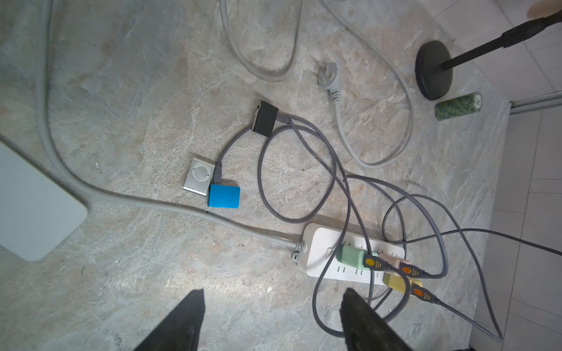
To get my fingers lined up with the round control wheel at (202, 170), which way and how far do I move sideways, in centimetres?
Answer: Something like 8.8 cm to the left.
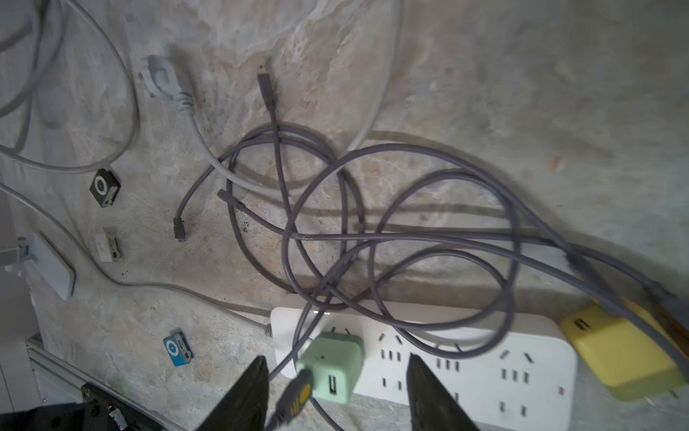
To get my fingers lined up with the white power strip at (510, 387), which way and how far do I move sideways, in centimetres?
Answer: Something like 12.4 cm to the right.
